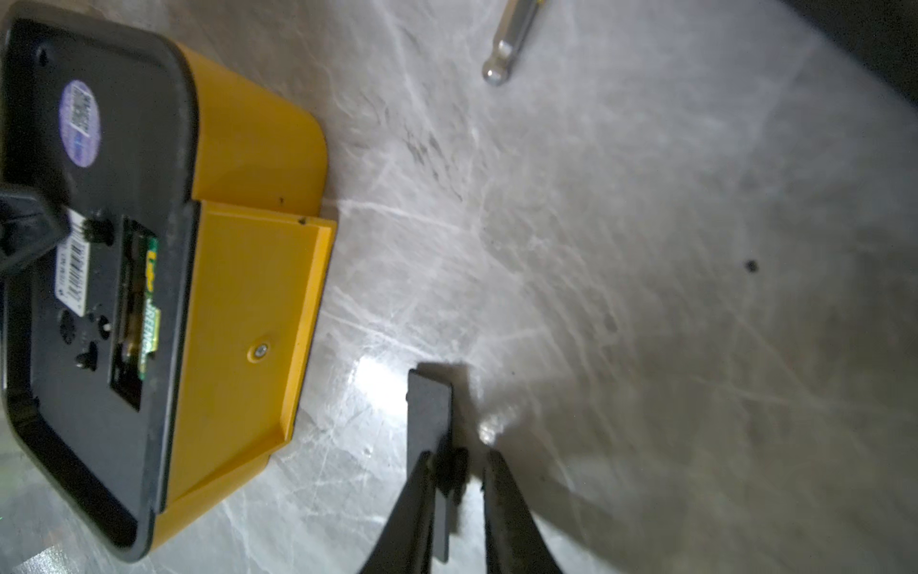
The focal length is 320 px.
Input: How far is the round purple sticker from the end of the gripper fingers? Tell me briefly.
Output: About 15.1 cm from the round purple sticker.
